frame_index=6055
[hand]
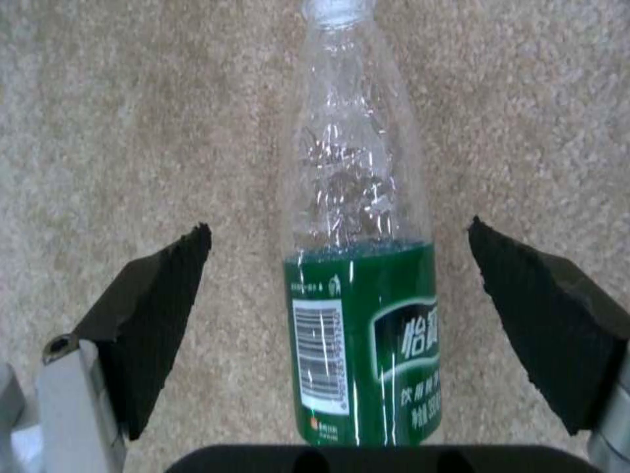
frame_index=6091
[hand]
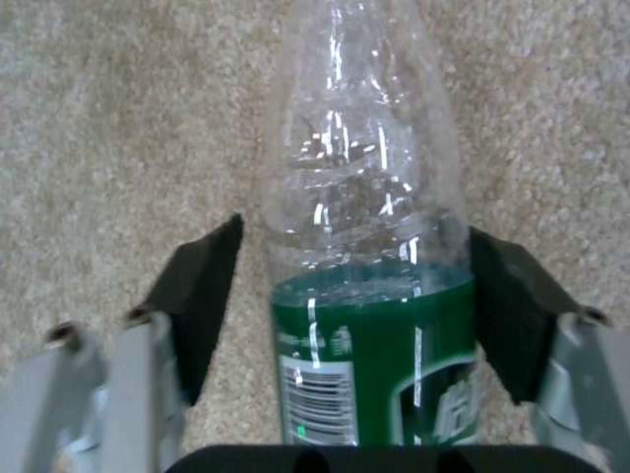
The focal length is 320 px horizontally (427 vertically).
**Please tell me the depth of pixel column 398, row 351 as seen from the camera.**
8.1 cm

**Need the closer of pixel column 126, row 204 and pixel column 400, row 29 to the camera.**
pixel column 400, row 29

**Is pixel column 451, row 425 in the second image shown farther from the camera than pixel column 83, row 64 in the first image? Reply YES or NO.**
NO

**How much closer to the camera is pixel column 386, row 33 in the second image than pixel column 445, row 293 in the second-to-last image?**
4.7 cm

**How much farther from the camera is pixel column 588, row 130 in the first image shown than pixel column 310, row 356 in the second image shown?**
6.0 cm

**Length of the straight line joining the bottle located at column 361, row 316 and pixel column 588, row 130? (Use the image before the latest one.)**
12.7 cm

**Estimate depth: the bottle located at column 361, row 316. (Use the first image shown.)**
11.1 cm

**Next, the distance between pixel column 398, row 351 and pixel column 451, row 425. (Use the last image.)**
2.3 cm

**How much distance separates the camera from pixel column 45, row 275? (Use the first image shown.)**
24.5 cm

